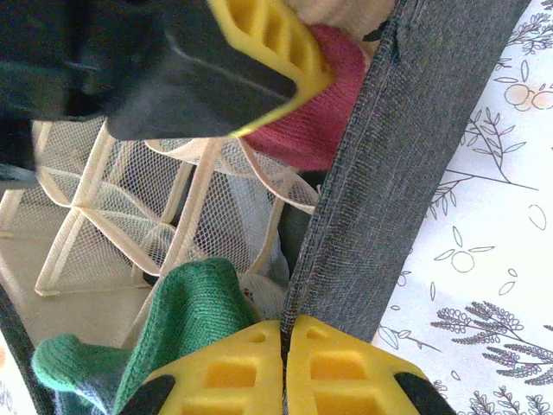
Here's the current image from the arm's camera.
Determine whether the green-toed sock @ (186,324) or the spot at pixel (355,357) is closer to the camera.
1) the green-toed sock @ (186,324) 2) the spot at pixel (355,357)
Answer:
2
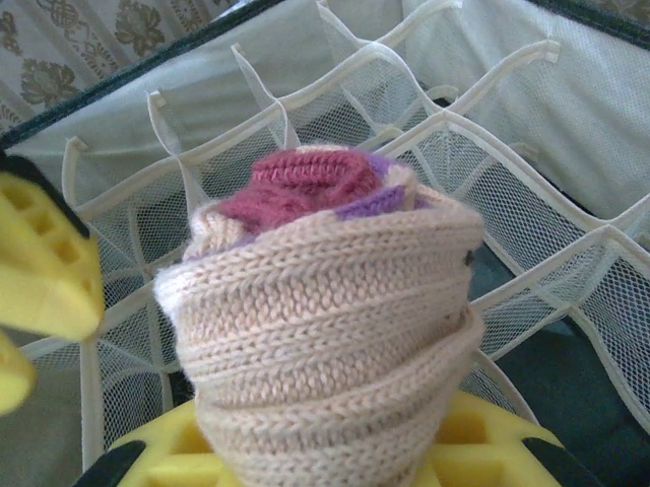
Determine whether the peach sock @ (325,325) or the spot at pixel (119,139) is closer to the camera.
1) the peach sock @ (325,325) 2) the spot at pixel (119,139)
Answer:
1
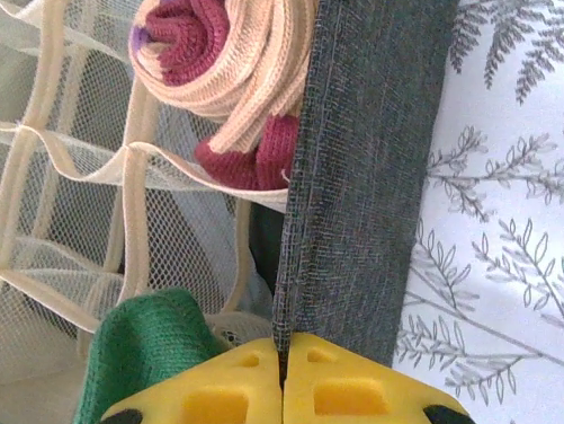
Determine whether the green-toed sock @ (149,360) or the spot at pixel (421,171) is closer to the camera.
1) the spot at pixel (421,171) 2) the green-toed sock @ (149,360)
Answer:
2
